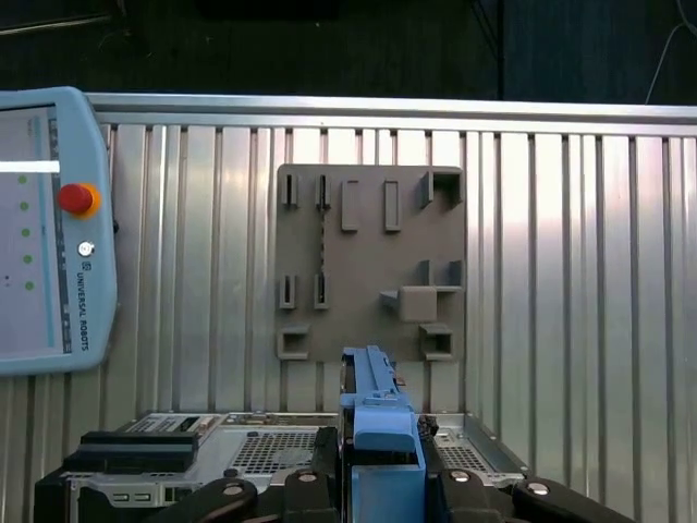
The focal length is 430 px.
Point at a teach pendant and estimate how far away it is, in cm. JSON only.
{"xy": [44, 218], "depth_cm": 44.2}
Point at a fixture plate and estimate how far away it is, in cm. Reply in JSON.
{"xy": [370, 263], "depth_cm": 47.3}
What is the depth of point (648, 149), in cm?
49.6
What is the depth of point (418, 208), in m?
0.48
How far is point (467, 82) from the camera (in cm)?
133.7
